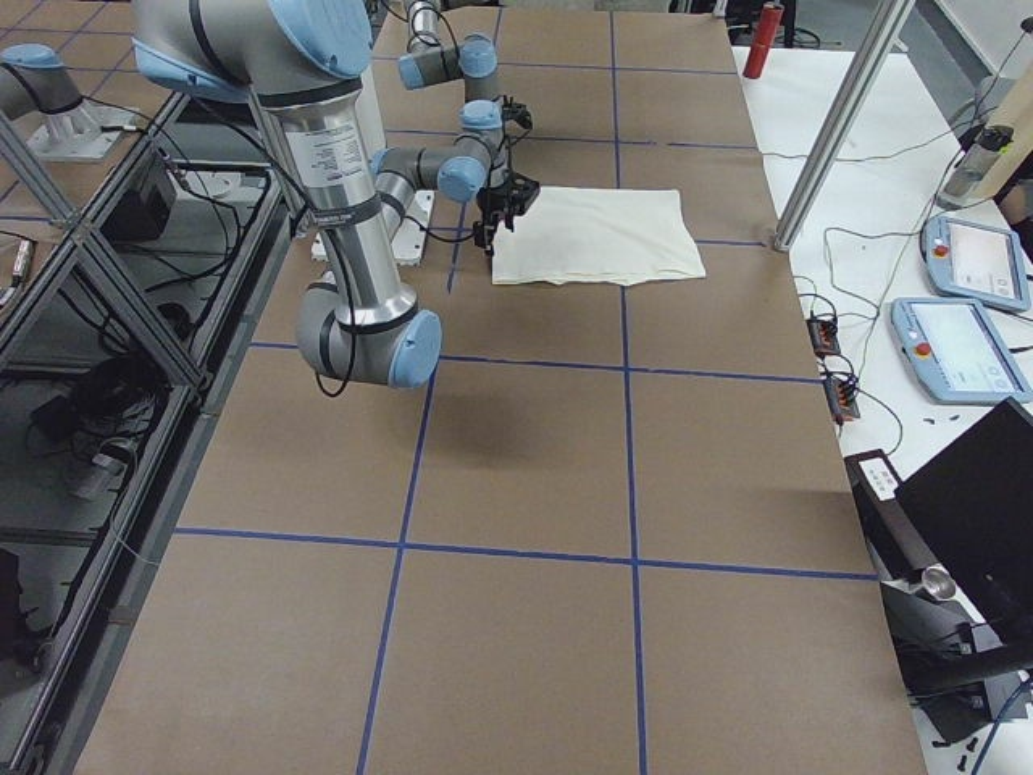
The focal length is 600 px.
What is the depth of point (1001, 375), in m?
1.330
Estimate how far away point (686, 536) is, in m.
1.029
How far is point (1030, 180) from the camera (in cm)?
186.6
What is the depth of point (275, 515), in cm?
105.3
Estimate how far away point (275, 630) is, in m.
0.942
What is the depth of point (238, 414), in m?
1.165
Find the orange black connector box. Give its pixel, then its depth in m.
(822, 331), 1.381 m
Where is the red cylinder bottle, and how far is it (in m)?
(769, 25), 1.945 m
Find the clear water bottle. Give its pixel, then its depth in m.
(970, 167), 1.622 m
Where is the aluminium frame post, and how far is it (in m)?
(888, 25), 1.018 m
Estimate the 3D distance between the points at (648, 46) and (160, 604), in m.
2.084
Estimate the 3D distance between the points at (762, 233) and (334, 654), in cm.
130.2
